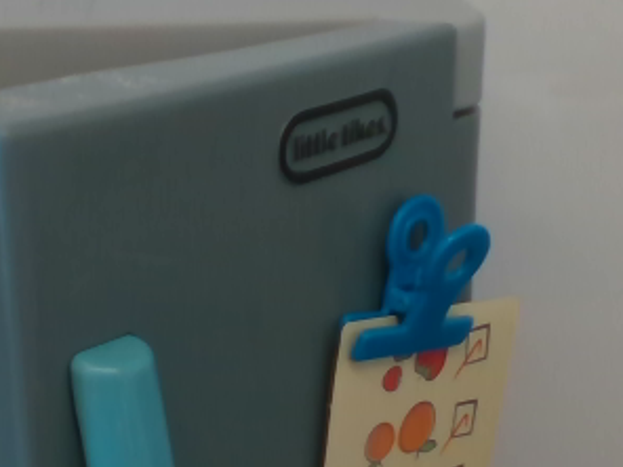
From this vantage point, how far off is the spot at pixel x=565, y=245? (in millimeters) Reply in plain English. Answer: Looks like 615 mm.
Is the spot at pixel x=5, y=158 nearer than 550 mm to the camera or not? Answer: Yes.
If you measured straight from the blue clip at x=424, y=278 to the oval logo at x=337, y=137 with a ruler, what would you get? (in millimeters) Reply in plain English. Answer: About 50 mm.
I want to know how far the spot at pixel x=501, y=388 is from the camera. (in millimeters) Reply in plain English. Answer: 381 mm.
200 mm: is the cream card at x=411, y=447 farther than that from the camera? Answer: Yes.
How far apart, point to point, are the spot at pixel x=501, y=388 and the spot at pixel x=331, y=154? (in millimeters) Reply in plain English. Answer: It comes to 108 mm.
